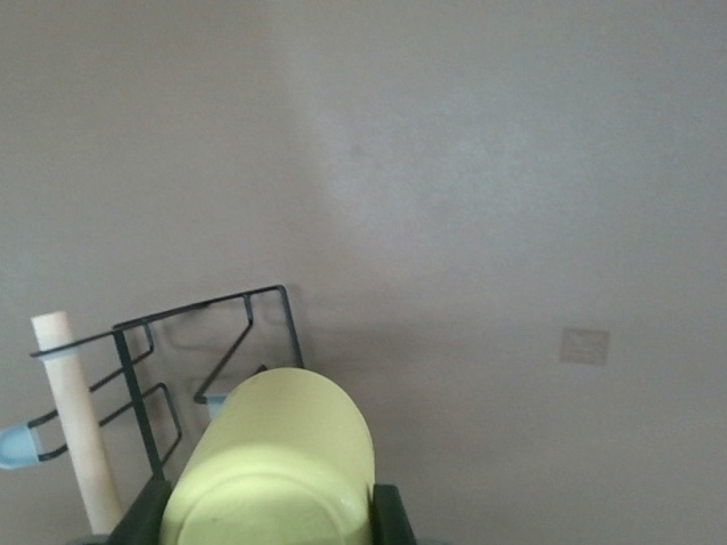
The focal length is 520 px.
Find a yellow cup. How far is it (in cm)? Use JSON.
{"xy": [273, 517], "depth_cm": 12.9}
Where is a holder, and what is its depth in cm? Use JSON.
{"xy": [213, 347], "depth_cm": 37.4}
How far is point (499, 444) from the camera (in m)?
0.356
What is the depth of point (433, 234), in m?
0.344
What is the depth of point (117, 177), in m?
0.368
